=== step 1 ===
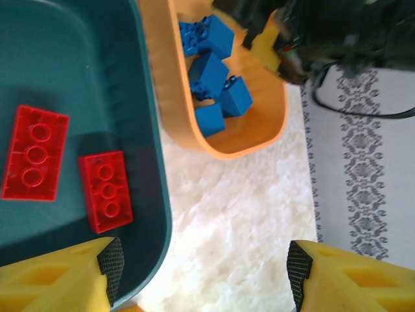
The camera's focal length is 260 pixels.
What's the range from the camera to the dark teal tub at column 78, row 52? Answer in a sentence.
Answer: The camera is 216 millimeters from the dark teal tub at column 78, row 52.
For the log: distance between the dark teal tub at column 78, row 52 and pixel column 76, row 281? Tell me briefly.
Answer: Close to 209 millimeters.
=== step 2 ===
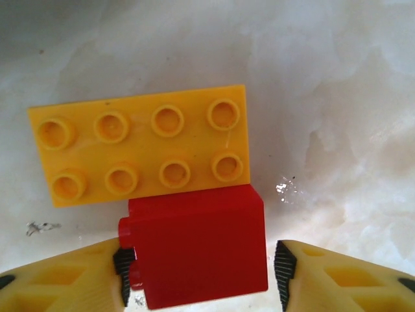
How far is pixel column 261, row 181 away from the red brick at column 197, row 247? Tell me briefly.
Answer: Straight line: 43 millimeters.
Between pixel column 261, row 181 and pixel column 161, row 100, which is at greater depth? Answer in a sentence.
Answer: Pixel column 261, row 181 is more distant.
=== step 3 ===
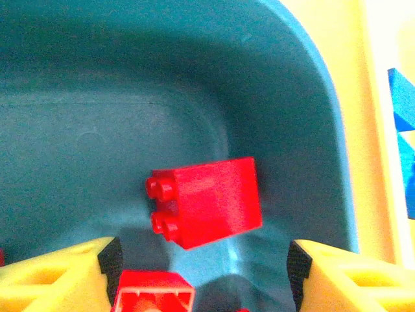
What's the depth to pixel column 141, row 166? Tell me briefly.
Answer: Around 122 millimeters.
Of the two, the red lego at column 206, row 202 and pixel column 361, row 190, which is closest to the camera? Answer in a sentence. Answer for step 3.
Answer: The red lego at column 206, row 202 is nearer.
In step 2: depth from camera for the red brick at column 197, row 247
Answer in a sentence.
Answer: The depth is 73 millimeters.
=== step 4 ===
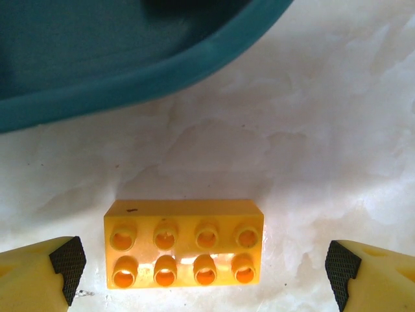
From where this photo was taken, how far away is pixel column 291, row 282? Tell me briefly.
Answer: 132 millimeters from the camera.
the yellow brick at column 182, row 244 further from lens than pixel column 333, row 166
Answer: no
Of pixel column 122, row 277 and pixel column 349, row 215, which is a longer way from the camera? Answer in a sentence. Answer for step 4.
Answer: The more distant is pixel column 349, row 215.
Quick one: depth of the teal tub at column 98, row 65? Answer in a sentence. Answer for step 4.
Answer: Its depth is about 102 millimeters.
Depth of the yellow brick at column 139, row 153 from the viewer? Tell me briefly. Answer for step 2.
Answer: About 76 millimeters from the camera.
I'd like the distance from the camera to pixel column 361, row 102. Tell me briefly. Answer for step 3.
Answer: Estimated at 118 millimeters.
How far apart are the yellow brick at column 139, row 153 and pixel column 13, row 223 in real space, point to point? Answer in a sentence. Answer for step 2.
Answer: I get 67 millimeters.
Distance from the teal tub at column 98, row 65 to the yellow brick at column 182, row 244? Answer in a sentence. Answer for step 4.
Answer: It comes to 79 millimeters.
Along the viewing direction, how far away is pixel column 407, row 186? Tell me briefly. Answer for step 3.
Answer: Estimated at 175 millimeters.
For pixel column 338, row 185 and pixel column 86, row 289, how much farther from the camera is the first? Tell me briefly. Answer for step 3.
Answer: Estimated 27 millimeters.
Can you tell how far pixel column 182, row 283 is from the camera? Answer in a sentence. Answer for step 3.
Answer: The camera is 108 millimeters from pixel column 182, row 283.
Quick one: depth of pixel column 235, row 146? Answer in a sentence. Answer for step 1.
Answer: I'd say 293 millimeters.
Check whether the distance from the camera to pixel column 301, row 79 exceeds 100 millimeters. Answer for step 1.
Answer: yes
